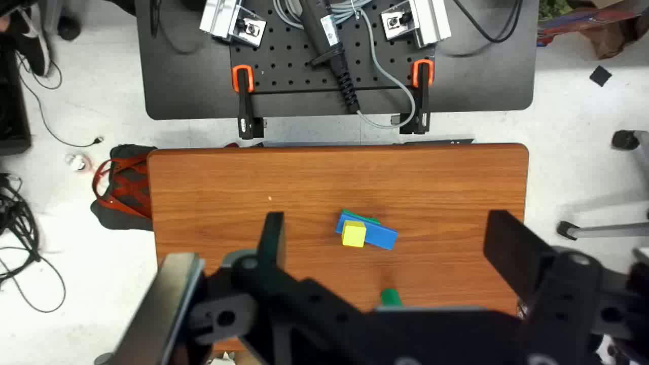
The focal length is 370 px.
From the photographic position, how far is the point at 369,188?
594mm

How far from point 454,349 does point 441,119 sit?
4.323 feet

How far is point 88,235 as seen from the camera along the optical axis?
143.4 cm

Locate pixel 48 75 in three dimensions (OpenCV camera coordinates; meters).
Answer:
(-0.981, -0.384, 1.319)

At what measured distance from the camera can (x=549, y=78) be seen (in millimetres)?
1297

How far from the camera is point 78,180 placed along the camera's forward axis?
55.00 inches

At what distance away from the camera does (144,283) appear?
1463 millimetres

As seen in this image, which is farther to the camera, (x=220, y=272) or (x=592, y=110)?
(x=592, y=110)

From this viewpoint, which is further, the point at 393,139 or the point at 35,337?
the point at 35,337

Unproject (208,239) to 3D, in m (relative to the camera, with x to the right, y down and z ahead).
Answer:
(-0.194, 0.091, 0.614)

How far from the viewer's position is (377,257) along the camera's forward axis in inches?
24.25

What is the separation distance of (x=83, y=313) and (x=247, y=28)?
1.472 m

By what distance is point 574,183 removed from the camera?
137.1 centimetres

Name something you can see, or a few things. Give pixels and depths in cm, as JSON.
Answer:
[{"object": "black workbench", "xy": [192, 91], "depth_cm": 57.2}]

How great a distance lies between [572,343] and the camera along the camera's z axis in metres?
0.074

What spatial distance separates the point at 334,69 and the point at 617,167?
4.387 ft

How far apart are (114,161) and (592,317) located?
127.0cm

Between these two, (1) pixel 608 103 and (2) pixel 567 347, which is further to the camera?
(1) pixel 608 103
